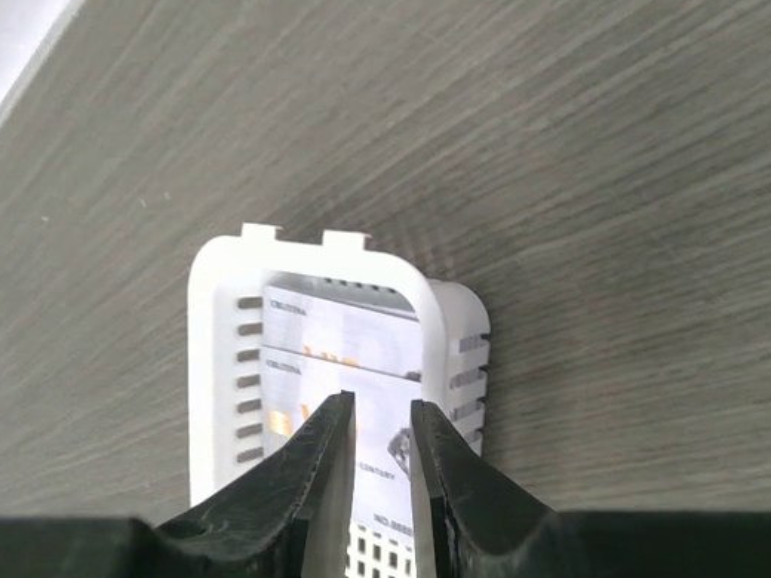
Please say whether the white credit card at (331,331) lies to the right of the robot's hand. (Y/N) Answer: N
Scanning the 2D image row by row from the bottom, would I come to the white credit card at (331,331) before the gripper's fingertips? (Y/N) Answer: N
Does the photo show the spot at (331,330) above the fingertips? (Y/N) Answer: Y
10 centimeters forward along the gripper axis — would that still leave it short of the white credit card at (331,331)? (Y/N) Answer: N
